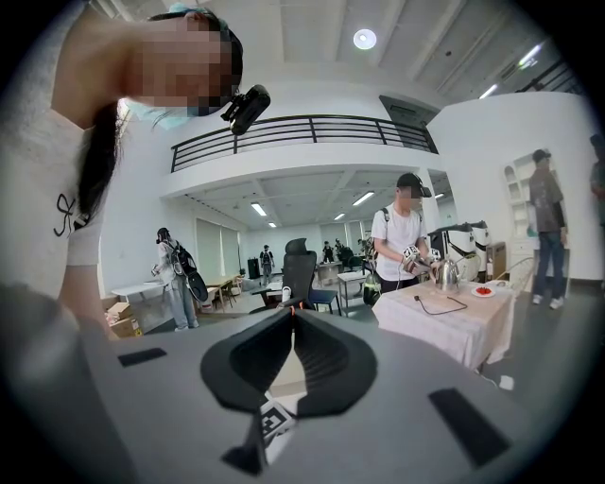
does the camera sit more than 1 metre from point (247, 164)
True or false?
True.
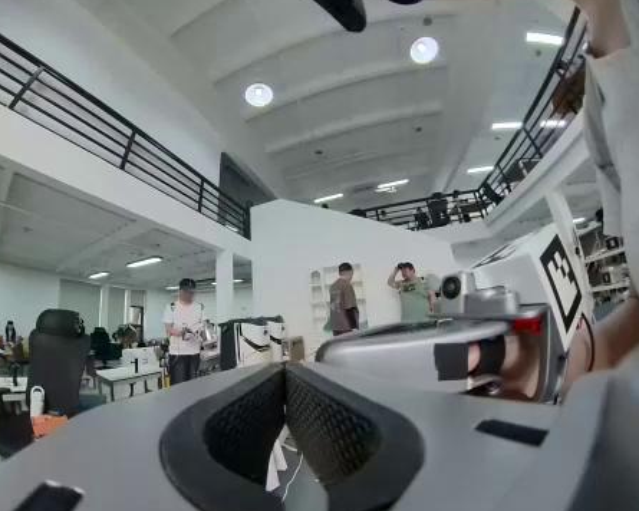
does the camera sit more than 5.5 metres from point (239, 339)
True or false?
False.
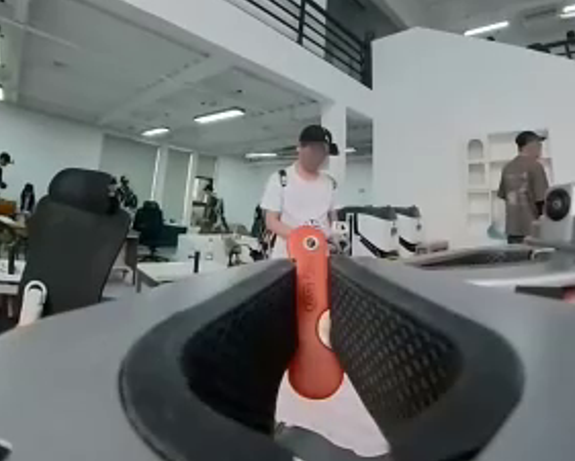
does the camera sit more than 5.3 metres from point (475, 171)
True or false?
False.
